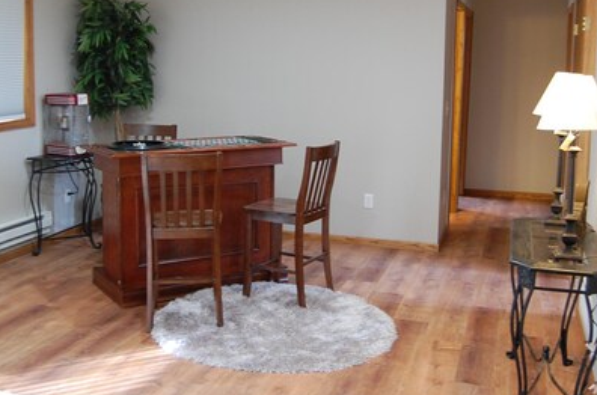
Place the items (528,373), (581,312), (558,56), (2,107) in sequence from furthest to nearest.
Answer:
(558,56) → (2,107) → (581,312) → (528,373)

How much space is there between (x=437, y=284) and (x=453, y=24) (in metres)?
2.08

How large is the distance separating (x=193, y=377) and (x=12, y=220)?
251cm

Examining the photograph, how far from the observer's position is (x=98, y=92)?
5.87 m

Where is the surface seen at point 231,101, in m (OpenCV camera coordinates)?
(-0.54, -0.77, 6.06)

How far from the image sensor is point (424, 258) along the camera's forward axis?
560 cm

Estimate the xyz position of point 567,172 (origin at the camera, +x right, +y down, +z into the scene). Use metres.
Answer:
(1.18, -0.11, 3.38)

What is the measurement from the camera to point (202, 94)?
612 centimetres

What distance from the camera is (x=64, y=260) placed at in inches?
209

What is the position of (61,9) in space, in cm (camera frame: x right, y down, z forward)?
(-181, -143, 570)

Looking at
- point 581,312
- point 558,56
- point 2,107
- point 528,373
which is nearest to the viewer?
point 528,373

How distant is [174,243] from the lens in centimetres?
444

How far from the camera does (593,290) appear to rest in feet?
9.07

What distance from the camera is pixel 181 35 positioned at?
20.0 ft

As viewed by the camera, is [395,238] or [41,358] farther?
[395,238]

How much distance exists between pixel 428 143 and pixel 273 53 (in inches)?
54.5

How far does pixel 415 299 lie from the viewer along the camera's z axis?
4616 mm

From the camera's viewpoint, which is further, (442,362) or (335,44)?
(335,44)

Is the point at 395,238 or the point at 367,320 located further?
the point at 395,238

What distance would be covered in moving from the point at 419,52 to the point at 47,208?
9.82 ft

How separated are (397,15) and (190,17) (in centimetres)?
167

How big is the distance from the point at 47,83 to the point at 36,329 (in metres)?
2.27

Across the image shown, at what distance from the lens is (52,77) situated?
18.6ft
